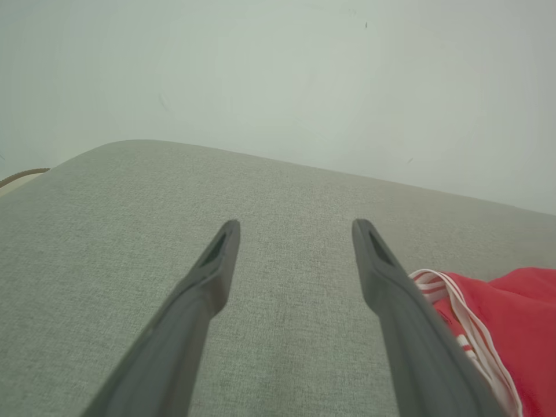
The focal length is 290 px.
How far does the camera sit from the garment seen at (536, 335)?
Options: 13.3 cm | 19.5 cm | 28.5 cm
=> 19.5 cm
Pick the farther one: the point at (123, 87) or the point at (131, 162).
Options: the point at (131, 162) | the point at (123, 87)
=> the point at (123, 87)
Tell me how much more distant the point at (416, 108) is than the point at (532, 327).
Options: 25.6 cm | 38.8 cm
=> 38.8 cm
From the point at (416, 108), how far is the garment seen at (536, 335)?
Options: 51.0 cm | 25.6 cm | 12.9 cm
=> 51.0 cm
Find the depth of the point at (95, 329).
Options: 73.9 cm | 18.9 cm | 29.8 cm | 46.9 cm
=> 18.9 cm
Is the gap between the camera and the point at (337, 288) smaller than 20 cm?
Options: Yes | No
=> No
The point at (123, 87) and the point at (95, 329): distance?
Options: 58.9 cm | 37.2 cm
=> 58.9 cm
